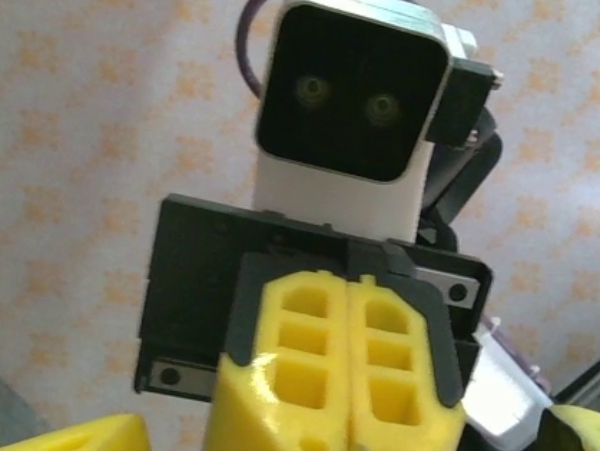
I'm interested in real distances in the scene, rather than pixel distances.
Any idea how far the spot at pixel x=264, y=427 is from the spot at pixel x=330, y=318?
Approx. 33 millimetres.
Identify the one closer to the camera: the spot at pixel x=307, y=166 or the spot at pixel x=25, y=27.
The spot at pixel x=307, y=166.
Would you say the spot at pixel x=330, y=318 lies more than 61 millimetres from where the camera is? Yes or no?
Yes.
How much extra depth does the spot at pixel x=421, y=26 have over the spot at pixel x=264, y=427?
Approx. 31 millimetres.
